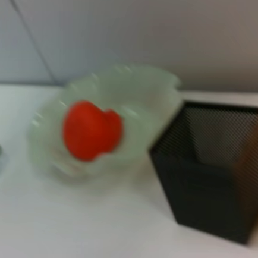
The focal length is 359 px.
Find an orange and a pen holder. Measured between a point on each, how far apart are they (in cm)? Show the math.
Orange: at (91, 129), depth: about 46.2 cm
Pen holder: at (209, 169), depth: about 27.6 cm
Offset across the image: about 8.5 cm
Depth offset = 46.2 - 27.6 = 18.6 cm
Straight-line distance = sqrt(offset across the image^2 + depth offset^2) = sqrt(8.5^2 + 18.6^2) = 20.5 cm
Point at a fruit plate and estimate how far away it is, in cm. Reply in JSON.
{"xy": [150, 100], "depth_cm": 51.5}
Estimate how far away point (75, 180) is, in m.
0.48
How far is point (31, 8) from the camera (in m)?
0.61
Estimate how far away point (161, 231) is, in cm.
36.9
